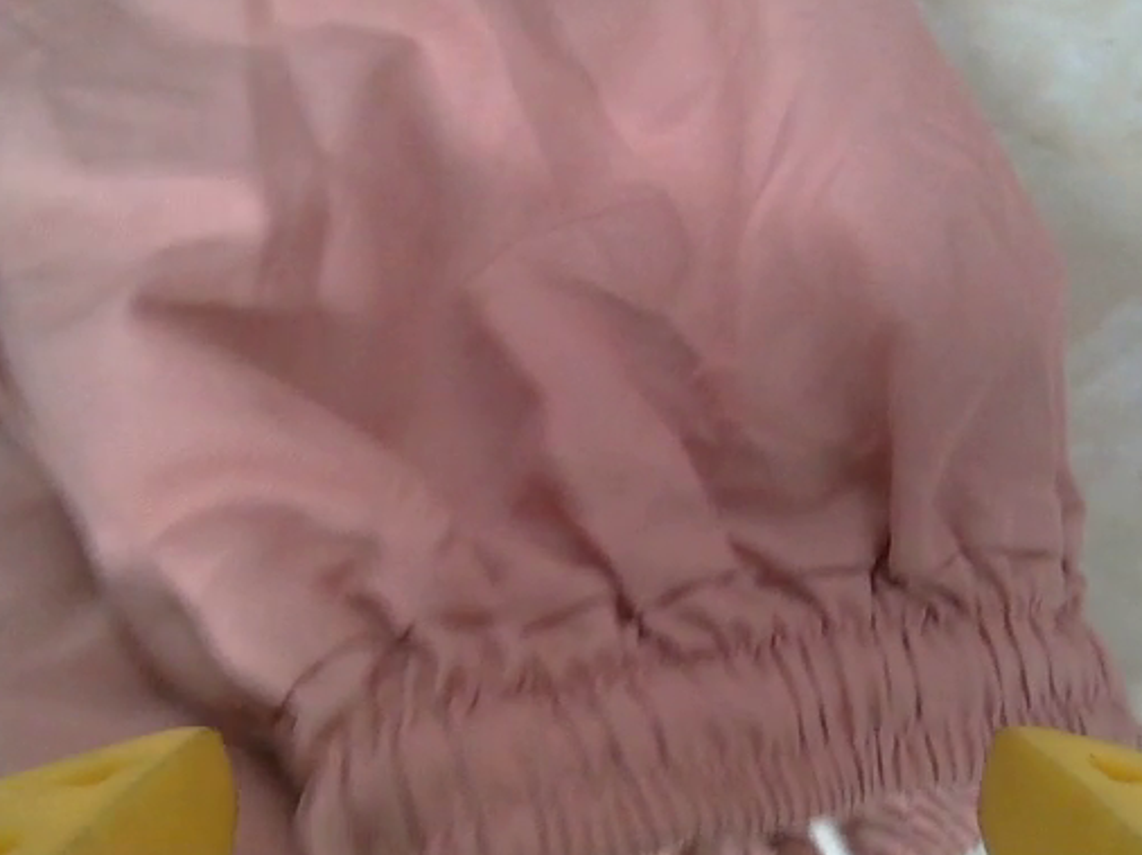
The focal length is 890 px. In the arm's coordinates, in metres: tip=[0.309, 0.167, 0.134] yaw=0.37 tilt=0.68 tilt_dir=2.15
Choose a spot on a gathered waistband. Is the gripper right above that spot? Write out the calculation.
Gathered waistband: at (716, 734)
Spot straight below the gripper: (646, 735)
Error right in the picture ≈ 0.009 m
Error up in the picture ≈ 0.000 m
Picture right, in the arm's axes = (cos(yaw), sin(yaw)) = (cos(0.37), sin(0.37)) = (0.932, 0.362)
Picture up, in the arm's axes = (-sin(yaw), cos(yaw)) = (-0.362, 0.932)
Move = error right × picture right + error up × picture up = 0.009 × (0.932, 0.362) + 0.000 × (-0.362, 0.932) = (0.008, 0.003) m
Goal = tip + move = (0.309, 0.167) + (0.008, 0.003) = (0.317, 0.170) m
Length of the move = √(0.008² + 0.003²) = 0.009 m
Lined up (within 0.02 m)? 0.009 < 0.02, so yes
